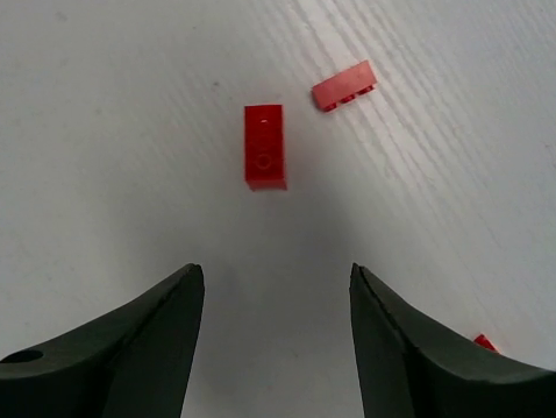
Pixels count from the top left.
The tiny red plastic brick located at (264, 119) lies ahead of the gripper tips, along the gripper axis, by 68 mm.
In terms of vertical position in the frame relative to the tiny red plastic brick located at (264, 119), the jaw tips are further down.
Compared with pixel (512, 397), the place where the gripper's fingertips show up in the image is higher.
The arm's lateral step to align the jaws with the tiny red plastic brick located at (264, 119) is 6 mm left.
